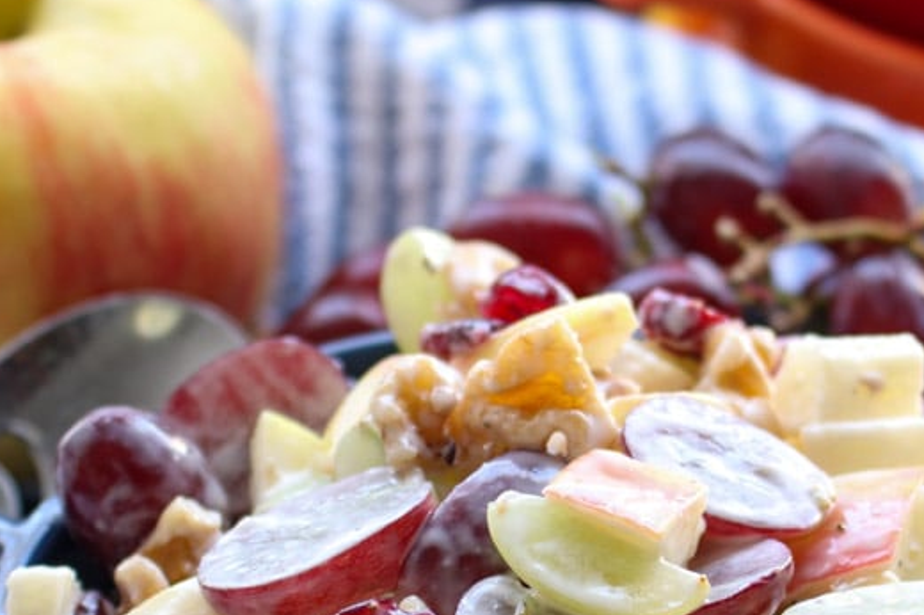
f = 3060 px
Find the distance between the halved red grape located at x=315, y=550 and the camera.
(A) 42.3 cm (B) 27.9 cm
B
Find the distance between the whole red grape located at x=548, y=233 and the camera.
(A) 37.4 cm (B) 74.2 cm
A
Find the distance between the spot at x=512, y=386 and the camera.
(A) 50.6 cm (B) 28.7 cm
B
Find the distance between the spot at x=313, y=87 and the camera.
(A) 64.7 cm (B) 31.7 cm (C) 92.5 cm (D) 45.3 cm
D
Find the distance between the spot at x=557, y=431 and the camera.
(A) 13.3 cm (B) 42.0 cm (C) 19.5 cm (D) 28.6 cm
D
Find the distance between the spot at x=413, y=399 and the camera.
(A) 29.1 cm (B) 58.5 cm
A
